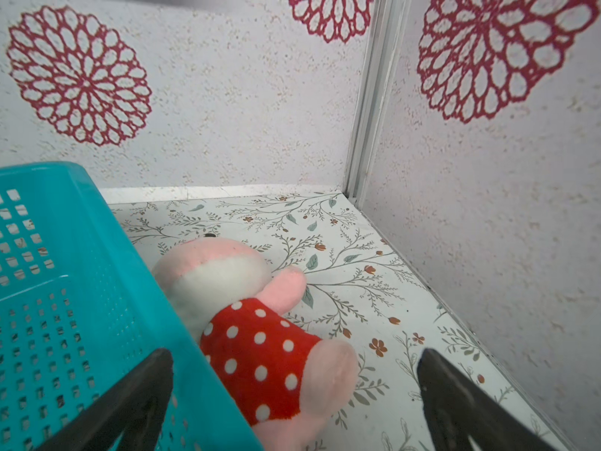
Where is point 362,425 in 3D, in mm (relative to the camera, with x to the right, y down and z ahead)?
(47, 142, 195)

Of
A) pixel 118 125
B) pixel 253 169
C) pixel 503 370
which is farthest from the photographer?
pixel 253 169

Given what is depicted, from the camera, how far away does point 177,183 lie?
474mm

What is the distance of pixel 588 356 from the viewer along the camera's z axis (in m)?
0.232

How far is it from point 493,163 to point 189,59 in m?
0.445

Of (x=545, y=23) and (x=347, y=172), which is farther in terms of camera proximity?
(x=347, y=172)

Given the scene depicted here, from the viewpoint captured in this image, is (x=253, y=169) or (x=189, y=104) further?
(x=253, y=169)

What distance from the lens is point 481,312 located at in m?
0.325

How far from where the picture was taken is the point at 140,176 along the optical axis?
17.64 inches

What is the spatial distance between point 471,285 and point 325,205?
0.253 metres

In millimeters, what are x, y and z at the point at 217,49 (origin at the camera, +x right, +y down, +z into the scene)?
(-131, -260, 389)

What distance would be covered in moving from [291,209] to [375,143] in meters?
0.214

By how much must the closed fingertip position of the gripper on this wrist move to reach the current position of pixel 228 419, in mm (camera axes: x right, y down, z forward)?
(-26, 22, 4)

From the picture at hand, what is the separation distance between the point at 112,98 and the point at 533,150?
554mm

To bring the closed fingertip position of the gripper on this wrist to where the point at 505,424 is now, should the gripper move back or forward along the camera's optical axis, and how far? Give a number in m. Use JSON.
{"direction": "back", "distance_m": 0.033}

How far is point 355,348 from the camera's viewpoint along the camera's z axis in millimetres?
246

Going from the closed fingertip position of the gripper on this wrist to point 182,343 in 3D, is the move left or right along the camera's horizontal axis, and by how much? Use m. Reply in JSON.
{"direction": "left", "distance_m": 0.052}

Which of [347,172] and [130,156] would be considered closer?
[130,156]

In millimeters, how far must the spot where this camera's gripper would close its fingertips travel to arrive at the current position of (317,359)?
69

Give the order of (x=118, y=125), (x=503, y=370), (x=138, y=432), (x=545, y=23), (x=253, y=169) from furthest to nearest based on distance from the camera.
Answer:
(x=253, y=169) > (x=118, y=125) > (x=503, y=370) > (x=545, y=23) > (x=138, y=432)

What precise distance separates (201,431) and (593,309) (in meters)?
0.321

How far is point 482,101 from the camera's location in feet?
0.982

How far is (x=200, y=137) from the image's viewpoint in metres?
0.446

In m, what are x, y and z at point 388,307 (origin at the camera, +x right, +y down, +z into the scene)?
(0.100, 0.087, 0.291)

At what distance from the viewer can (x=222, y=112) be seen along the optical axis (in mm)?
436

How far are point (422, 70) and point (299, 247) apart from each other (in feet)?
1.023

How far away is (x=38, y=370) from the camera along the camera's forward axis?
19.6 centimetres
